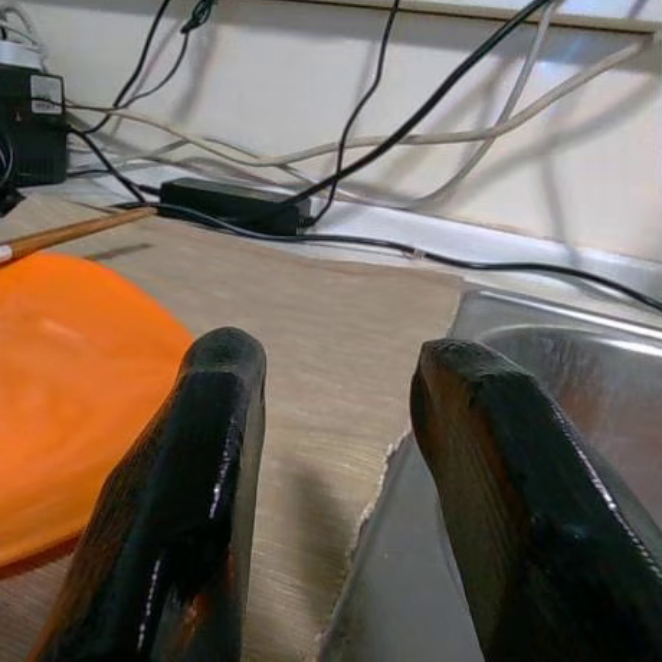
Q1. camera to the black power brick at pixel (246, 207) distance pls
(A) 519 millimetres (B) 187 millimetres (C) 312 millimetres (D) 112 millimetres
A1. A

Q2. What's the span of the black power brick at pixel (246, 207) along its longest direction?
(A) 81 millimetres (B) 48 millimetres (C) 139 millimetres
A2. C

